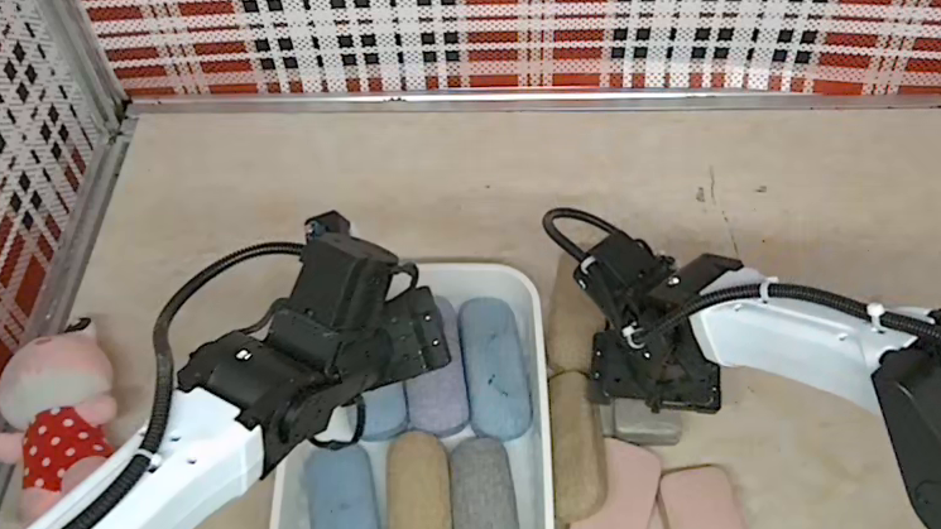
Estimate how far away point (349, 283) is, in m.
0.618
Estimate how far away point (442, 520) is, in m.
0.846
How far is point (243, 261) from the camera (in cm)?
73.0
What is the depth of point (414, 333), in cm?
73.8
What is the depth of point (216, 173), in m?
1.167
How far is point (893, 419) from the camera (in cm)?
52.1
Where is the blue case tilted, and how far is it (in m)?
(382, 409), 0.918 m
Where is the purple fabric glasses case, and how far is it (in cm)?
(437, 403), 92.2 cm
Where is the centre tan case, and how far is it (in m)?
(419, 520), 0.844 m
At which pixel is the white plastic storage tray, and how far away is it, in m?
(531, 287), 0.965 m
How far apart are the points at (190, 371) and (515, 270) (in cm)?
45.7
